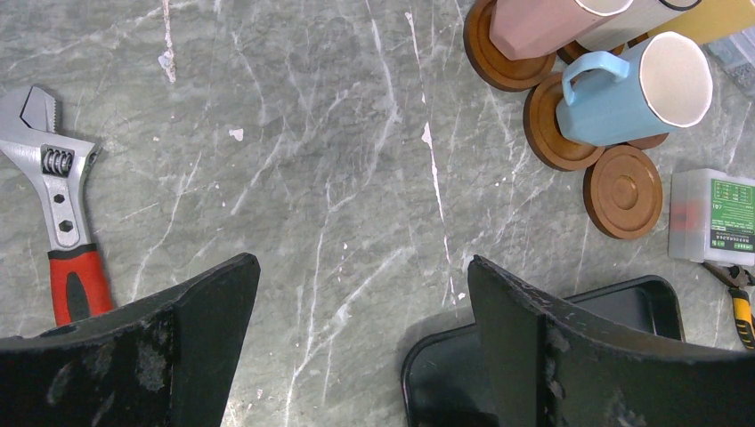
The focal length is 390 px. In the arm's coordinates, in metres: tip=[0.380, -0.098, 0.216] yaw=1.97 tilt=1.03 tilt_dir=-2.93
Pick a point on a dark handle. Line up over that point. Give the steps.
Dark handle: at (82, 300)
Going straight down, the gripper lands at: (301, 259)
Offset right in the picture ≈ -0.160 m
Offset up in the picture ≈ -0.031 m
Picture right, in the arm's axes = (cos(yaw), sin(yaw)) = (cos(1.97), sin(1.97)) = (-0.389, 0.921)
Picture up, in the arm's axes = (-sin(yaw), cos(yaw)) = (-0.921, -0.389)
Move = offset right · picture right + offset up · picture up = -0.160 · (-0.389, 0.921) + (-0.031) · (-0.921, -0.389) = (0.091, -0.135) m
Goal = tip + move = (0.380, -0.098) + (0.091, -0.135) = (0.471, -0.233) m
Length of the move = √(0.091² + (-0.135)²) = 0.163 m
Lined up to begin with (within 0.02 m)? 0.163 ≥ 0.02, so no
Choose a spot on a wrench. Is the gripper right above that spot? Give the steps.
Wrench: at (53, 157)
Going straight down, the gripper lands at: (301, 259)
Offset right in the picture ≈ -0.186 m
Offset up in the picture ≈ 0.072 m
Picture right, in the arm's axes = (cos(yaw), sin(yaw)) = (cos(1.97), sin(1.97)) = (-0.389, 0.921)
Picture up, in the arm's axes = (-sin(yaw), cos(yaw)) = (-0.921, -0.389)
Move = offset right · picture right + offset up · picture up = -0.186 · (-0.389, 0.921) + 0.072 · (-0.921, -0.389) = (0.006, -0.199) m
Goal = tip + move = (0.380, -0.098) + (0.006, -0.199) = (0.386, -0.297) m
Length of the move = √(0.006² + (-0.199)²) = 0.199 m
Lined up (within 0.02 m)? 0.199 ≥ 0.02, so no
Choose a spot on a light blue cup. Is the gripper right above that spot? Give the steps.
Light blue cup: at (643, 97)
Going straight down, the gripper lands at: (301, 259)
Offset right in the picture ≈ 0.255 m
Offset up in the picture ≈ 0.134 m
Picture right, in the arm's axes = (cos(yaw), sin(yaw)) = (cos(1.97), sin(1.97)) = (-0.389, 0.921)
Picture up, in the arm's axes = (-sin(yaw), cos(yaw)) = (-0.921, -0.389)
Move = offset right · picture right + offset up · picture up = 0.255 · (-0.389, 0.921) + 0.134 · (-0.921, -0.389) = (-0.223, 0.183) m
Goal = tip + move = (0.380, -0.098) + (-0.223, 0.183) = (0.157, 0.085) m
Length of the move = √((-0.223)² + 0.183²) = 0.288 m
Lined up (within 0.02 m)? 0.288 ≥ 0.02, so no
